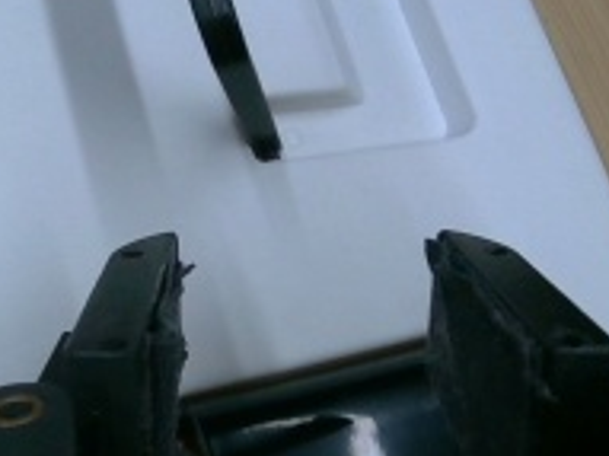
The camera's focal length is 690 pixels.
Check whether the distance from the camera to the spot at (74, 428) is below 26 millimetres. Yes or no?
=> No
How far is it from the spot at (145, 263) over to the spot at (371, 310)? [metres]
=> 0.062 metres
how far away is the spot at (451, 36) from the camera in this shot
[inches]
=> 7.0 inches
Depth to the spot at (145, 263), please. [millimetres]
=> 93 millimetres
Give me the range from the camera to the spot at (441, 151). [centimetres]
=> 16.2 centimetres
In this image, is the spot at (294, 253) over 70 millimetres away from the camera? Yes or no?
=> Yes
